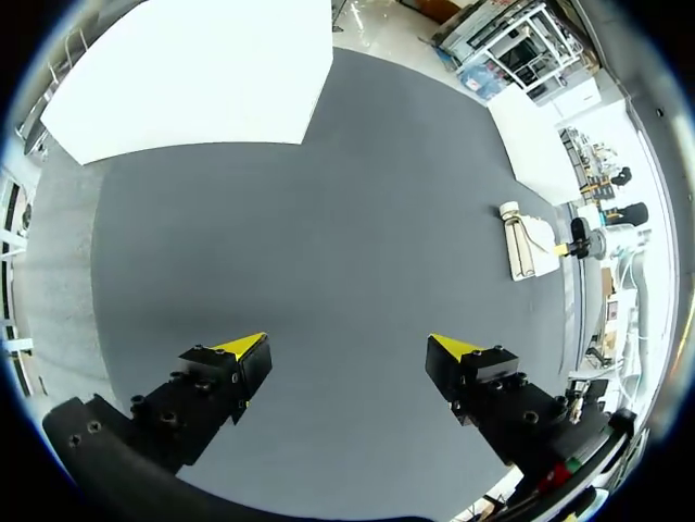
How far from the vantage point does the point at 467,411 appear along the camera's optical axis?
0.209 feet

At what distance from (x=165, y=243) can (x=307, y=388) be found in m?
0.239

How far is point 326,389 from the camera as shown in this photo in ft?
0.804

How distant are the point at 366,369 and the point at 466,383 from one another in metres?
0.219

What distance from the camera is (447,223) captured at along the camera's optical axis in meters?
0.352

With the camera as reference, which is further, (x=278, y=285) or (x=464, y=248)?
(x=464, y=248)

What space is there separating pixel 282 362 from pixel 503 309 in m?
0.418

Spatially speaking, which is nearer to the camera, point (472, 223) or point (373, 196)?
point (373, 196)

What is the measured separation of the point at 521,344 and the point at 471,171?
1.366ft

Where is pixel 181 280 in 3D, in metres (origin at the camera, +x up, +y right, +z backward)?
(-0.023, -0.183, -0.207)

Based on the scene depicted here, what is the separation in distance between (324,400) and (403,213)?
27.3cm

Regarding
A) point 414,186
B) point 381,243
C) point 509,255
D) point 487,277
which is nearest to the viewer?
point 381,243

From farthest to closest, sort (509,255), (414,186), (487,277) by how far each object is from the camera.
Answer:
(509,255), (487,277), (414,186)

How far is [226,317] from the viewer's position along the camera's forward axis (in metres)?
0.220

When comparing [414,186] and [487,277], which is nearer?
[414,186]

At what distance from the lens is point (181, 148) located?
21.8 centimetres

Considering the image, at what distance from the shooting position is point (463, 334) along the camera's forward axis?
1.087 ft

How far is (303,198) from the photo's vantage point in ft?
0.889

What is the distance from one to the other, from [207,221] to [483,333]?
0.463m

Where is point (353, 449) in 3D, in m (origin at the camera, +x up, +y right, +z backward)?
(-0.267, 0.009, -0.241)

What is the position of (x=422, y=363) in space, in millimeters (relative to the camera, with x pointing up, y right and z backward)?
(-152, 110, -297)

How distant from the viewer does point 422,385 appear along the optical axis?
29.2 centimetres

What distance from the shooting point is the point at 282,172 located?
0.266m
